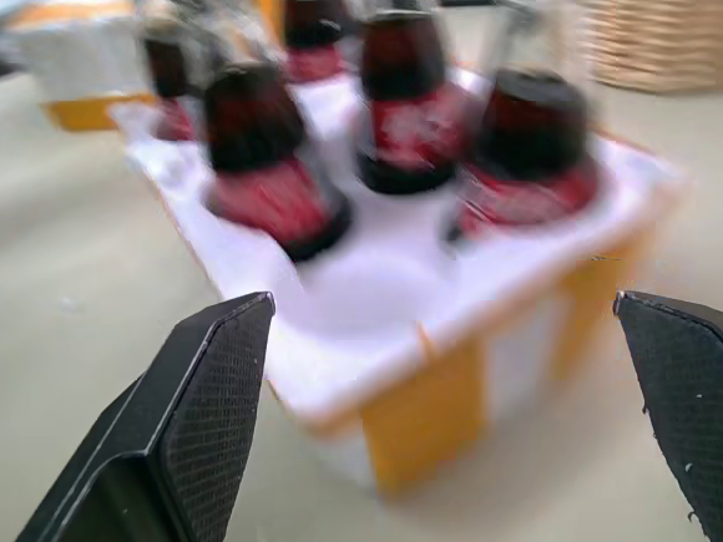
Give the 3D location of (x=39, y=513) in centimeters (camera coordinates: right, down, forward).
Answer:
(-3.4, 2.6, 5.2)

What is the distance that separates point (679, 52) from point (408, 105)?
0.294 meters

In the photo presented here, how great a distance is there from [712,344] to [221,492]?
0.075m

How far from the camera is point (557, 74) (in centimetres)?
15.8

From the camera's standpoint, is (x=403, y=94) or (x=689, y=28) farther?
(x=689, y=28)

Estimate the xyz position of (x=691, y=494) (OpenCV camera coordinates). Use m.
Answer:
(0.051, 0.035, 0.074)

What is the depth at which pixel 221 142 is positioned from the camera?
0.193 meters

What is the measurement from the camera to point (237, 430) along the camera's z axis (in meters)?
0.079

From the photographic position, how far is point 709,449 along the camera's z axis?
0.070m

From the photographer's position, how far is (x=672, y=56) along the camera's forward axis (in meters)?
0.380

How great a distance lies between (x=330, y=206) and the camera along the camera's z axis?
0.736 feet

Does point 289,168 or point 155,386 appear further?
point 289,168

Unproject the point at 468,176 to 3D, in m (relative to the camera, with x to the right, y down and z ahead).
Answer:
(0.039, -0.034, 0.179)

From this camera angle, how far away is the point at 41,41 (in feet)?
1.473

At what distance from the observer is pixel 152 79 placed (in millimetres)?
261

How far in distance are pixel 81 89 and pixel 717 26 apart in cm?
54.8

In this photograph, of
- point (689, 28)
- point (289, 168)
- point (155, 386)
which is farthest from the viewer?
point (689, 28)

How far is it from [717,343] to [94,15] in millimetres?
543

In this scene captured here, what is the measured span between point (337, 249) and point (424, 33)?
100 millimetres

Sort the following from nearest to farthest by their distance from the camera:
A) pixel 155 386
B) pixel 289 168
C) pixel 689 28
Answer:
pixel 155 386
pixel 289 168
pixel 689 28

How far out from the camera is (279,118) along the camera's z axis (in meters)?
0.196

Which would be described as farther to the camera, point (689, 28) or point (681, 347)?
point (689, 28)

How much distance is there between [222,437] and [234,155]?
0.144m
